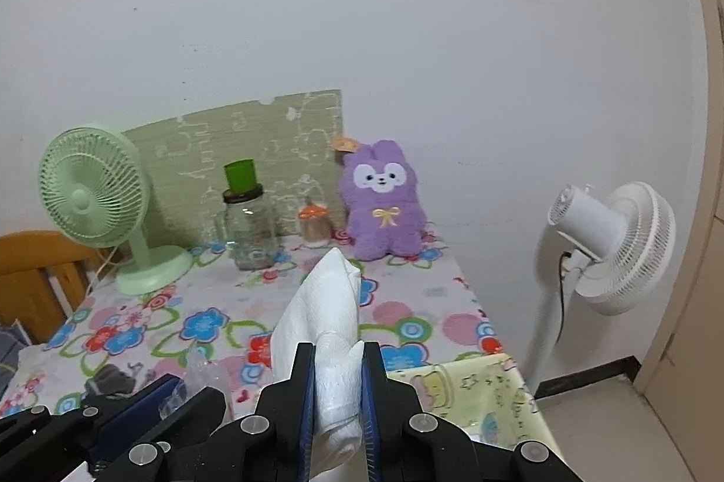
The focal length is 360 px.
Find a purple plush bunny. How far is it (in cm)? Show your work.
Position in the image: (379, 183)
Edges: (347, 206), (416, 194)
Size in pixels = sqrt((416 - 347)^2 + (206 - 194)^2) = 70 px
Physical size ≈ 12.2 cm
Depth = focal length * physical size / size in pixels = 360 * 12.2 / 70 = 62.7 cm
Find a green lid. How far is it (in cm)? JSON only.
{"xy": [242, 180], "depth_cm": 56.5}
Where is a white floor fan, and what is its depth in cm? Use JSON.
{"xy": [624, 235], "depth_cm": 53.1}
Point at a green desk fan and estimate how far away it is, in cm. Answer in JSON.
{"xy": [92, 174], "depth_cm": 45.0}
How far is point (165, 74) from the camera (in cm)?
58.2
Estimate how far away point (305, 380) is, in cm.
9.8
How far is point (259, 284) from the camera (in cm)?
57.9
